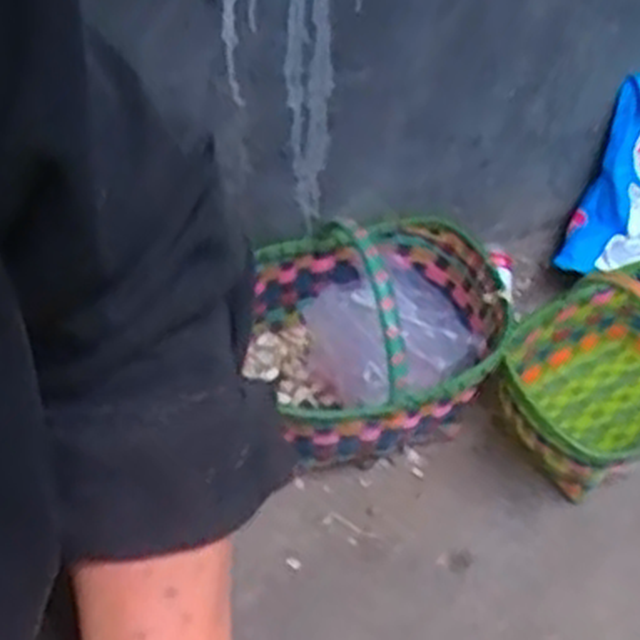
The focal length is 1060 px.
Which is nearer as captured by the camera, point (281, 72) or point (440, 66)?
point (281, 72)

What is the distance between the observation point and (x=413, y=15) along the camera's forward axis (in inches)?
48.48

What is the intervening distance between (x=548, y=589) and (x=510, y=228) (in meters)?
0.55

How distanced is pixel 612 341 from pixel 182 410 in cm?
125.8

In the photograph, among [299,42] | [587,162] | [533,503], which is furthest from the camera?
[587,162]

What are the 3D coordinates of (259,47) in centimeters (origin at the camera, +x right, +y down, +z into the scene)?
(-6.5, -29.6, 115.6)

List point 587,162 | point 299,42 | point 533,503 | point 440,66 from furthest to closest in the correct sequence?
1. point 587,162
2. point 533,503
3. point 440,66
4. point 299,42

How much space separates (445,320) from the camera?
1.42 metres

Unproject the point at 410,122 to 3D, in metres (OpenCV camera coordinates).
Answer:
(0.119, -0.259, 1.385)

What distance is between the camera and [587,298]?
1.48 m

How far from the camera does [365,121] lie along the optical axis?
1.34m

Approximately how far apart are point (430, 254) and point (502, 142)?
204 mm

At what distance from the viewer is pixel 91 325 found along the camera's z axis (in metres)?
0.35

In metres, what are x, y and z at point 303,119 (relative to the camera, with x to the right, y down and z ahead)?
(-0.020, -0.243, 1.283)

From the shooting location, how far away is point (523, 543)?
1423 millimetres

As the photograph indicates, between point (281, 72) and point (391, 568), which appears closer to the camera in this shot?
point (281, 72)

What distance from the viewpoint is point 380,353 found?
4.411 ft

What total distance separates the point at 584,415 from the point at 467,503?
0.21 meters

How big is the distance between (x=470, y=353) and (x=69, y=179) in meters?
1.15

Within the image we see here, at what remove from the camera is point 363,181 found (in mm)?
1413

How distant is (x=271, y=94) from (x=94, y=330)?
35.24 inches

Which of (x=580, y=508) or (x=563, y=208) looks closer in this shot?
(x=580, y=508)

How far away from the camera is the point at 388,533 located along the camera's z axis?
1412 millimetres
